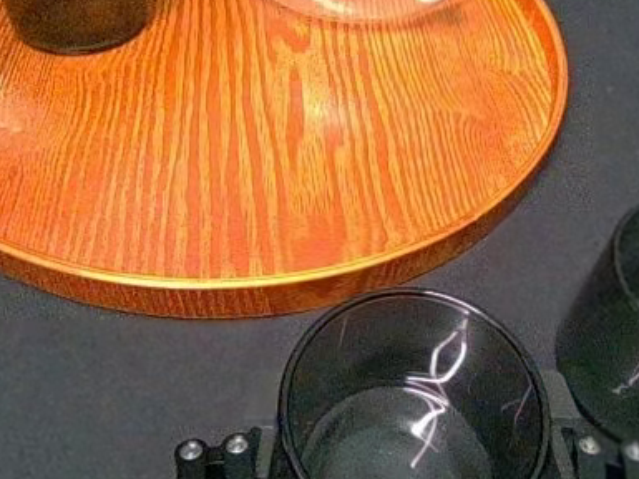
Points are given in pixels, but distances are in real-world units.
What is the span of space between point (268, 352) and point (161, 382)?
0.116 ft

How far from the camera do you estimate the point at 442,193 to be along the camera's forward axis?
0.270 m

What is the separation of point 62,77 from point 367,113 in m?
0.143

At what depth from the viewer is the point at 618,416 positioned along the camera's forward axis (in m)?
0.199

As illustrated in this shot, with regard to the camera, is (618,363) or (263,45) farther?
(263,45)

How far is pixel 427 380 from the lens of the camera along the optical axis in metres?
0.198

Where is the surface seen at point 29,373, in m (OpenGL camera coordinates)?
(-0.093, -0.043, -0.224)

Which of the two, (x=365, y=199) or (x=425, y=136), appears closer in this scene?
(x=365, y=199)

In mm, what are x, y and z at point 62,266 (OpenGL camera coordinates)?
(-85, -8, -227)

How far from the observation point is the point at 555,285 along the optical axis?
247mm

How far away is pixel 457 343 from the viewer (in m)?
0.188

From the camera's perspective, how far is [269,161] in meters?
0.280

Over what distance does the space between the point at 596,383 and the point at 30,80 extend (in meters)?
0.273

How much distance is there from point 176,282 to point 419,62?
17.7cm

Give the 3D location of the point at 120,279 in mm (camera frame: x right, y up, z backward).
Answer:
(-65, -13, -223)

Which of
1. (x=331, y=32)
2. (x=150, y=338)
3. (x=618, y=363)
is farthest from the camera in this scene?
(x=331, y=32)

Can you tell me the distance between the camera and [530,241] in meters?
0.261

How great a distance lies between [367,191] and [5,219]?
13.9 centimetres

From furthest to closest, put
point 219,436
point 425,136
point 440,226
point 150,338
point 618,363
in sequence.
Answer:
point 425,136 > point 440,226 > point 150,338 > point 219,436 > point 618,363

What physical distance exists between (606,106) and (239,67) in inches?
7.28

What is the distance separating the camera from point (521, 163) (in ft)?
0.922

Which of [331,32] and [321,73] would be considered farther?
[331,32]

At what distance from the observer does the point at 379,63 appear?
326 millimetres
